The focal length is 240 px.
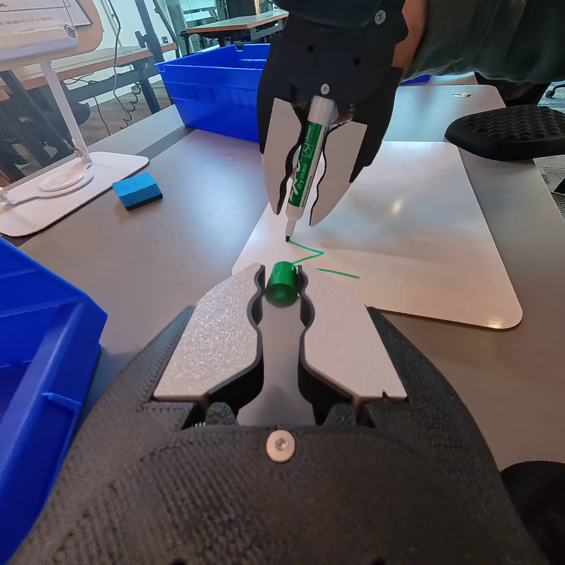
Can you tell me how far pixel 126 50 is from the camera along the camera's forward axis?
59.49 inches

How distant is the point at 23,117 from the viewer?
1318mm

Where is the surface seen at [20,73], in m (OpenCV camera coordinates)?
(-1.265, -1.011, 1.156)

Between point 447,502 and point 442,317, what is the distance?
16.2 centimetres

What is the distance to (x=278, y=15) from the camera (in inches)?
108.72

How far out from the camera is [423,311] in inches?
7.14

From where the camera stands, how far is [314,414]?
0.145 m

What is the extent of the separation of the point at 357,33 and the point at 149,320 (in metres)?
0.246

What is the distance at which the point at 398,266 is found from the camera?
0.212 meters

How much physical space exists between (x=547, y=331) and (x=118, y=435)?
24.5 centimetres

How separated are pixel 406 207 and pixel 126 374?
291 mm

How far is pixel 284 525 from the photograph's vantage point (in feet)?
0.131

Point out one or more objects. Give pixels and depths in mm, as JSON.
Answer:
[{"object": "grey table", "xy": [182, 244], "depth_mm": 261}, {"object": "small green plastic cap", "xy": [281, 289], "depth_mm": 124}]

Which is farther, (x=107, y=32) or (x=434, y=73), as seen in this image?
(x=107, y=32)

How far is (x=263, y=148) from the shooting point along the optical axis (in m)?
0.199

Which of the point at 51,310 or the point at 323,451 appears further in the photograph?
the point at 51,310

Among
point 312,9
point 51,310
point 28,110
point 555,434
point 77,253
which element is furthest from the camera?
point 28,110

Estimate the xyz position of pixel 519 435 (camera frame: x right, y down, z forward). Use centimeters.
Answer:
(12.9, 8.3, 12.9)
